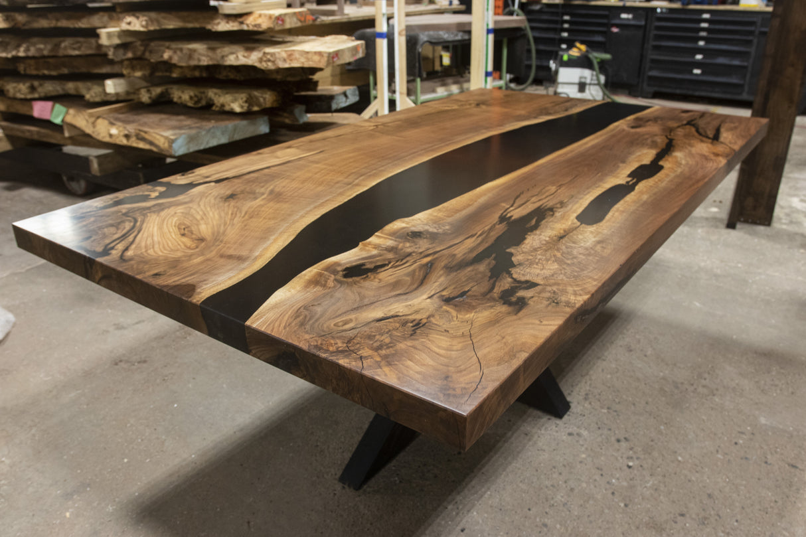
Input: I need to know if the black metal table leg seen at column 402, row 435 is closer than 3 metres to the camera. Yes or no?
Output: yes
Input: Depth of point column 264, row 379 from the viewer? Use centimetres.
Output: approximately 259.8 centimetres
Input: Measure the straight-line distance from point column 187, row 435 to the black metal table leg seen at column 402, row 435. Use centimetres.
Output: approximately 62.1 centimetres
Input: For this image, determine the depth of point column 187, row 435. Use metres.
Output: approximately 2.345 metres
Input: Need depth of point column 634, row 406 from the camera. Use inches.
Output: approximately 95.8 inches
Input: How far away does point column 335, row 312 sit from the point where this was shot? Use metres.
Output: approximately 1.450 metres
